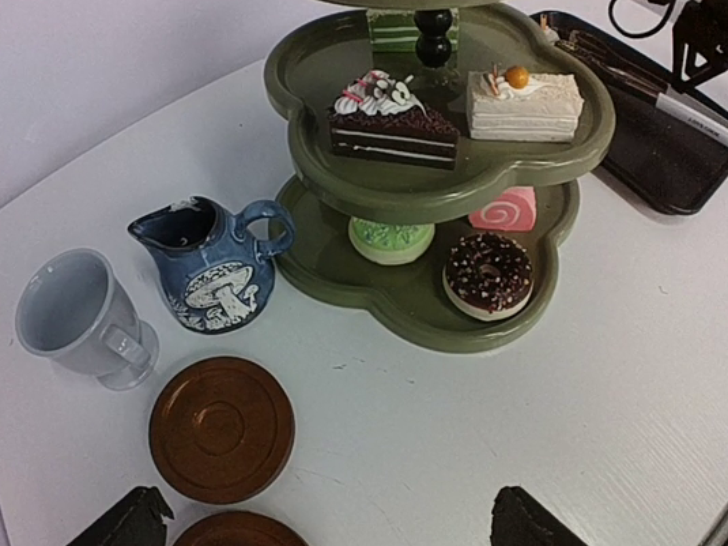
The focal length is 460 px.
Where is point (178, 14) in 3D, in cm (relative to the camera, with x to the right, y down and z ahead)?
(-22.6, -32.6, 48.5)

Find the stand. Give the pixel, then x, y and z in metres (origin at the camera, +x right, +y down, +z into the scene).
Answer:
[453,194], at (0.046, -0.040, 0.232)

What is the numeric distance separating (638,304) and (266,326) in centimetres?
30.5

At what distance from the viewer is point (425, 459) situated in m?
0.291

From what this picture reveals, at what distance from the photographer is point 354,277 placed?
0.365m

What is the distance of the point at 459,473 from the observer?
28.4cm

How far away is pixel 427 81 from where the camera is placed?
0.279 metres

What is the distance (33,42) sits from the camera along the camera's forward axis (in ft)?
1.283

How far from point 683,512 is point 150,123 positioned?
673 millimetres

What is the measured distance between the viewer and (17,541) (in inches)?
10.17

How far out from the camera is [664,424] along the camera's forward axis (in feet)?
0.929

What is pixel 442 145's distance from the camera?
238 millimetres

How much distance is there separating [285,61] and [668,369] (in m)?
0.376

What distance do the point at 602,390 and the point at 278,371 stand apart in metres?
0.242

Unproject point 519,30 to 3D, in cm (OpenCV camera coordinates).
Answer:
(12.5, -19.0, 31.9)

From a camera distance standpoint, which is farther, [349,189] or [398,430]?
[398,430]

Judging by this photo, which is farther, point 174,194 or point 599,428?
point 174,194

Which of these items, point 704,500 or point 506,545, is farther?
point 704,500
